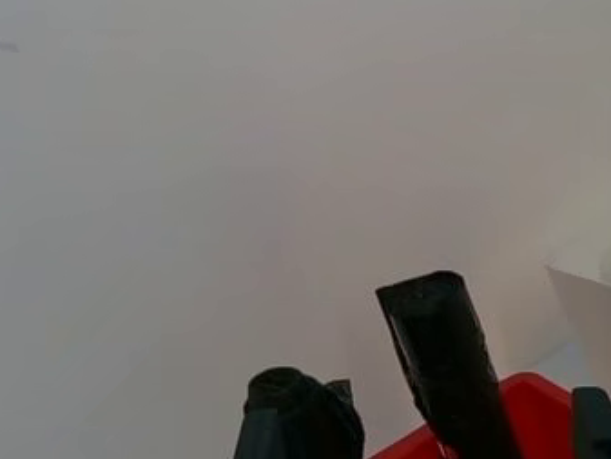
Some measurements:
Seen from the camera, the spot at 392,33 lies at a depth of 18.6 inches.
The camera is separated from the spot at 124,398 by 18.1 inches.
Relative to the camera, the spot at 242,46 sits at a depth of 17.5 inches.
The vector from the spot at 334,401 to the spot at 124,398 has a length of 6.4 inches.
